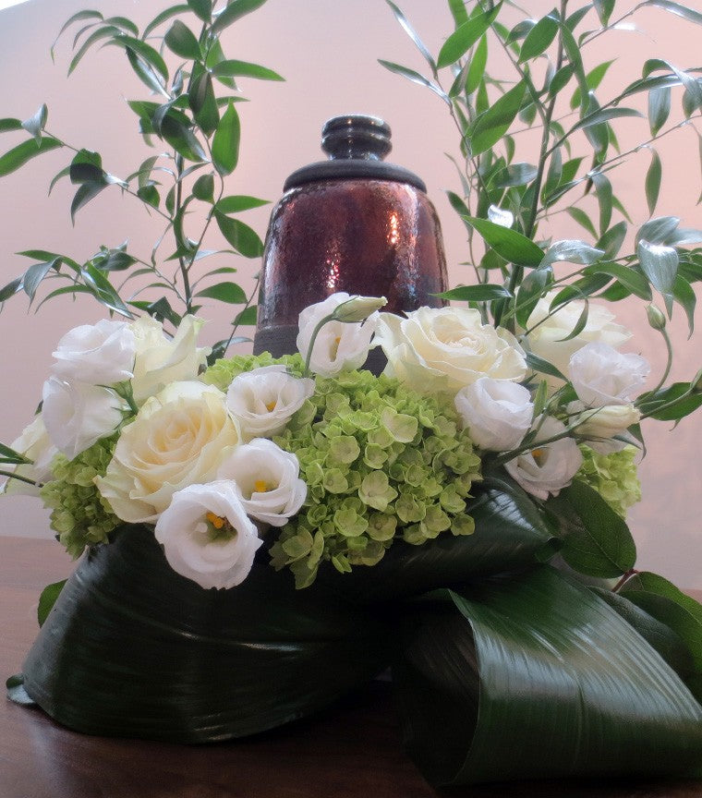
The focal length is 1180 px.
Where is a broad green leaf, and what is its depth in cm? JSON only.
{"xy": [592, 532], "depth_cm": 84.5}
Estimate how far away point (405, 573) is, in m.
0.781
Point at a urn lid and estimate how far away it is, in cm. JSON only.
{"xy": [355, 154], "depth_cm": 106.4}
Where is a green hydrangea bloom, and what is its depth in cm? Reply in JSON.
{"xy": [367, 468], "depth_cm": 75.8}
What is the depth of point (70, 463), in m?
0.811
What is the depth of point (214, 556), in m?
0.687
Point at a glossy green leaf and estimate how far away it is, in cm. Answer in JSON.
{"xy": [508, 243], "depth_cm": 85.1}
